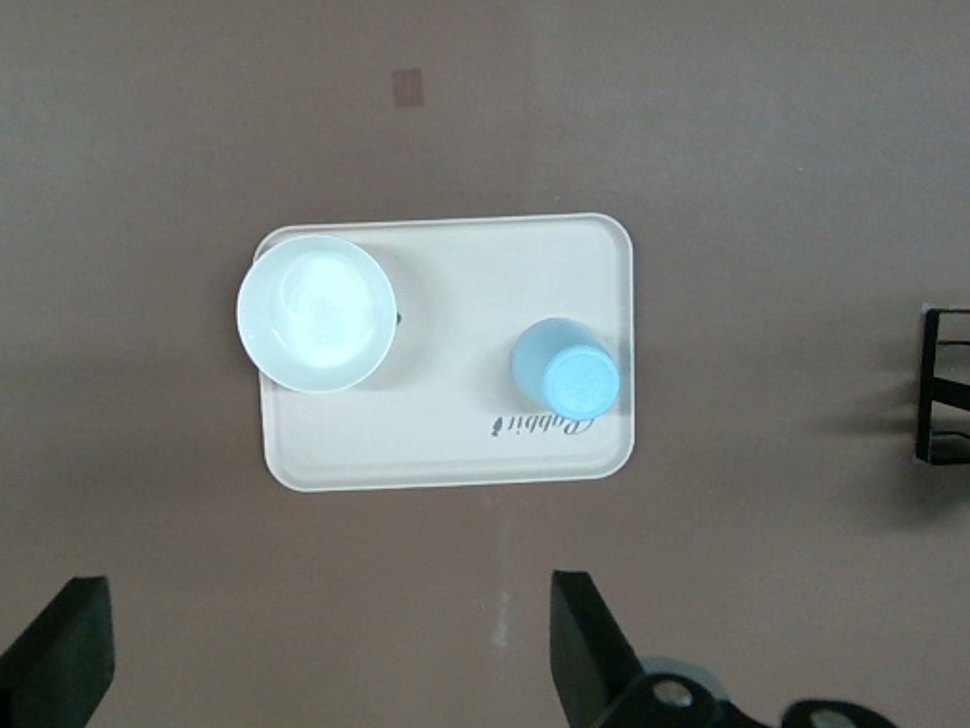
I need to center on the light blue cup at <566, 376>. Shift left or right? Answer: Easy: right.
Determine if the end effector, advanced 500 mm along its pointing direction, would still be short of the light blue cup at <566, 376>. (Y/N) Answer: N
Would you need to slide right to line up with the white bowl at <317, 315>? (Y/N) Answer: N
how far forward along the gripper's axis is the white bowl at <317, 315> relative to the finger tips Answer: 43.0 cm.
